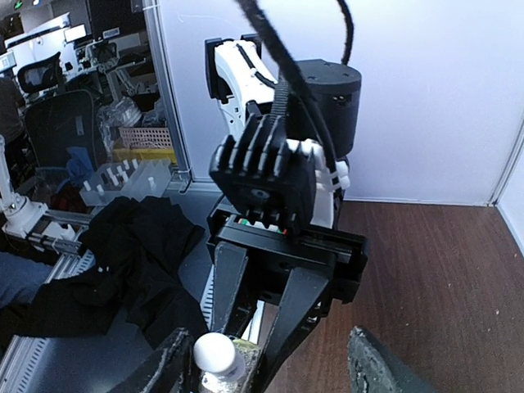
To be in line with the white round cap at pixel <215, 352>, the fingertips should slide 1.9 centimeters to the left.
